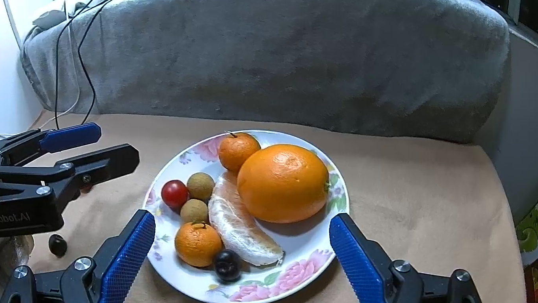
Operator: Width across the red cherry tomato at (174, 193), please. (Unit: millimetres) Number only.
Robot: 25
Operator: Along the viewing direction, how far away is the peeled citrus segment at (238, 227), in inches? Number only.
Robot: 7.3
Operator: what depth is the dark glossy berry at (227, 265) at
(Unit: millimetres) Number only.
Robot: 156
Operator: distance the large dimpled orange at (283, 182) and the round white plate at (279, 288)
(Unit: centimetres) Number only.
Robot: 7.4
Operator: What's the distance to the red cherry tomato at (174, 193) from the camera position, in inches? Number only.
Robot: 8.2
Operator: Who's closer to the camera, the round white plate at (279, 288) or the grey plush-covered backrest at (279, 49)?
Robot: round white plate
